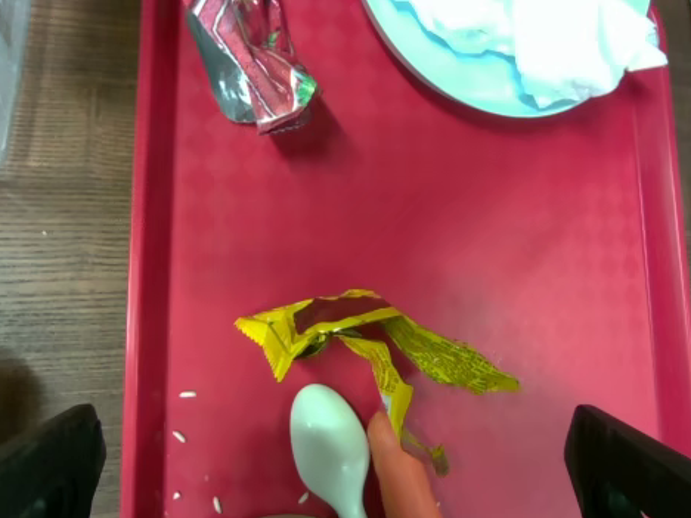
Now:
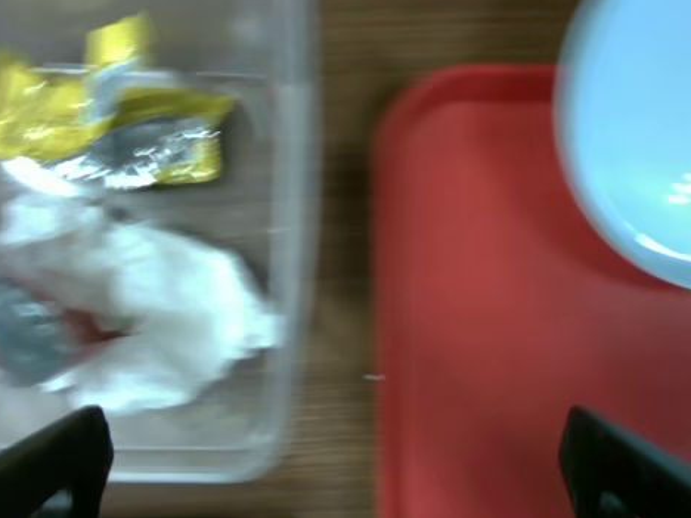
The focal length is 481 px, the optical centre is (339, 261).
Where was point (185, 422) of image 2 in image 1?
out of view
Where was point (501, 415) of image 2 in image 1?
[281, 253]
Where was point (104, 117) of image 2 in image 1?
out of view
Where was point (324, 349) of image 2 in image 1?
[68, 165]
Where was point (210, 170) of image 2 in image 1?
out of view
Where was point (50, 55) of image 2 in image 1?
out of view
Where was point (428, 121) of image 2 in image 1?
out of view
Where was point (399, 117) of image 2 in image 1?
out of view
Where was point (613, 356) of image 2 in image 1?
[397, 199]
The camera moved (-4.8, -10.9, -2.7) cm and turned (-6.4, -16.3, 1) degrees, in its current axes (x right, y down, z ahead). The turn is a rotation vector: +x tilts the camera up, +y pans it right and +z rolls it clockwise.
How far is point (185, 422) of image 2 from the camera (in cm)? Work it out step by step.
Same point in image 1: out of view, so can't triangulate
Depth by eye ≈ 24.9 cm
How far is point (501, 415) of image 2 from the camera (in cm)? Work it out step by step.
Same point in image 1: (281, 253)
Lens distortion: small
With the camera's turn undone = (281, 253) rotated by (6.4, 16.3, -1) degrees = (418, 198)
Parallax in y = 198 − 415 = -217 px
Pixels from centre = 198 − 261 = -63 px
Depth = (focal length × move down − pixels from centre × move ahead) ÷ parallax = (481 × (-10.9) − (-63) × (-2.7)) ÷ (-217) = (-5242.9 − 170.1) ÷ (-217) = -5413 ÷ (-217) = 24.9 cm
